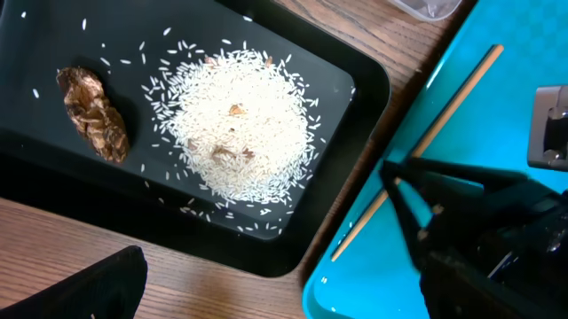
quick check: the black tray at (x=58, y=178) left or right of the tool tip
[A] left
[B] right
A
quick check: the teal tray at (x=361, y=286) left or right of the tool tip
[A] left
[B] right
B
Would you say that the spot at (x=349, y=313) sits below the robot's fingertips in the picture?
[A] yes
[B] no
A
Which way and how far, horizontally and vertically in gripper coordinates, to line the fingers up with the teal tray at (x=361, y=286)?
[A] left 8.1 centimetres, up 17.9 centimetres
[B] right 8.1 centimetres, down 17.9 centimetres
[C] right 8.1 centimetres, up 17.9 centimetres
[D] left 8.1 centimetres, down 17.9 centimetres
B
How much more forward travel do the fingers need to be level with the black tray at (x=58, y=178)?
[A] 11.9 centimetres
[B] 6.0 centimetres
A
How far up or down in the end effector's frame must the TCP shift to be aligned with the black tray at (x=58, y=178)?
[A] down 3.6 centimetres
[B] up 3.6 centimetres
A
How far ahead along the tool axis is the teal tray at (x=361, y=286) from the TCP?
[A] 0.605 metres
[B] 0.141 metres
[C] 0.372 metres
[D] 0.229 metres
B
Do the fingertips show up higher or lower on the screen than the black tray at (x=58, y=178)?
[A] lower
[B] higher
A
